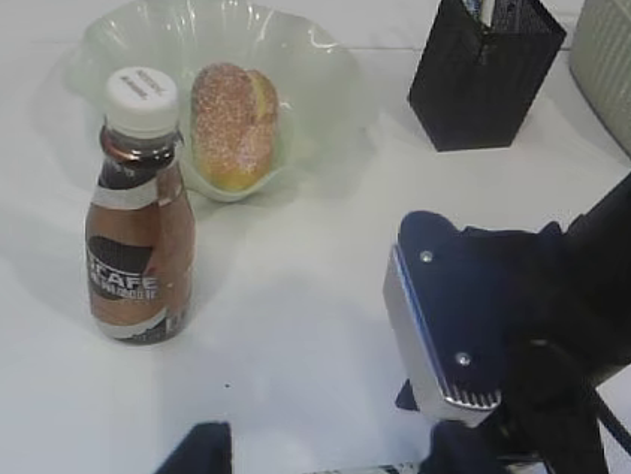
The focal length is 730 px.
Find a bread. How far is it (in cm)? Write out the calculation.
Location: (232, 99)
Endpoints: (234, 65), (234, 190)
Apparent span = 190 - 65 = 125 px
Actual span ≈ 9.1 cm
Distance = focal length * actual span / apparent span = 730 * 9.1 / 125 = 53.1 cm
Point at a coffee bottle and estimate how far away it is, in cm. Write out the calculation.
Location: (139, 226)
Endpoints: (90, 205), (189, 205)
Apparent span = 189 - 90 = 99 px
Actual span ≈ 4.8 cm
Distance = focal length * actual span / apparent span = 730 * 4.8 / 99 = 35.4 cm
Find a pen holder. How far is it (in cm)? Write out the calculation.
Location: (477, 79)
Endpoints: (426, 48), (539, 87)
Apparent span = sqrt((539 - 426)^2 + (87 - 48)^2) = 120 px
Actual span ≈ 9.5 cm
Distance = focal length * actual span / apparent span = 730 * 9.5 / 120 = 57.8 cm
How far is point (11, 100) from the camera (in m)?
0.549
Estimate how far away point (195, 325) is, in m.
0.450
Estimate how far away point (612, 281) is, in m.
0.269
